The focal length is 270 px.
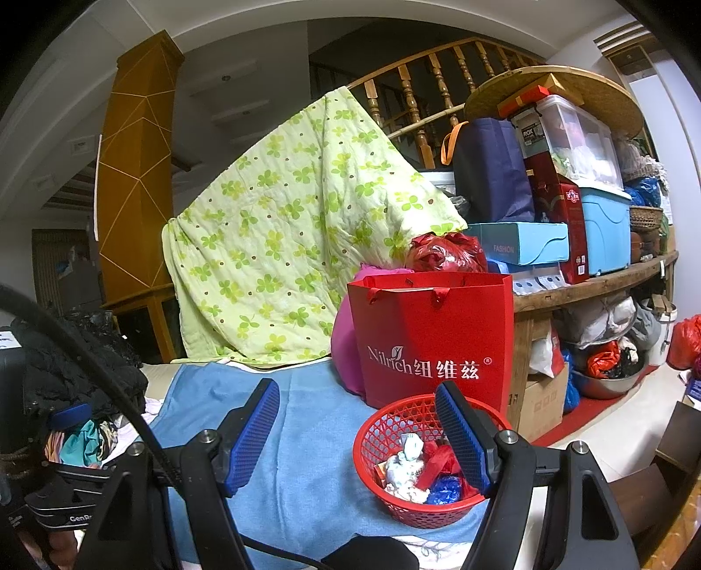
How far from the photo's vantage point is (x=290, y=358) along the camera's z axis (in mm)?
1121

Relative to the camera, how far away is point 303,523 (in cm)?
33.7

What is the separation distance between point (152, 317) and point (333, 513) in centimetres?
124.8

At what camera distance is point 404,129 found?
4.111 feet

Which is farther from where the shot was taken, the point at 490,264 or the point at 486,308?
the point at 490,264

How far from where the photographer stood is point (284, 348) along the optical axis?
1.150 m

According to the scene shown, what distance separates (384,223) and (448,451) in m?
0.742

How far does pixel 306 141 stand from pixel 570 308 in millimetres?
1502

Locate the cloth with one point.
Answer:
(307, 461)

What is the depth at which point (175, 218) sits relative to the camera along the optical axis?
1.220 m

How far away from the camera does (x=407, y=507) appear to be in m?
0.242

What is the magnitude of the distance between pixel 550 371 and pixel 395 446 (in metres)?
0.666

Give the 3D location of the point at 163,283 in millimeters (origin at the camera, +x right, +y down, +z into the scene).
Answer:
(-1027, -140, 1172)

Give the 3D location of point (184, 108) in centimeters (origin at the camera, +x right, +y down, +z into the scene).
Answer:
(-200.9, -235.7, 200.7)

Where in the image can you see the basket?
(412, 513)

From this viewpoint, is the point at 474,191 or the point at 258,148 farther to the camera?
the point at 258,148

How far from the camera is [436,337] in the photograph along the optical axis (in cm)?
44.7

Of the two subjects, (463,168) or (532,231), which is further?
(463,168)

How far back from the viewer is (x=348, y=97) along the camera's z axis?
1.151 meters
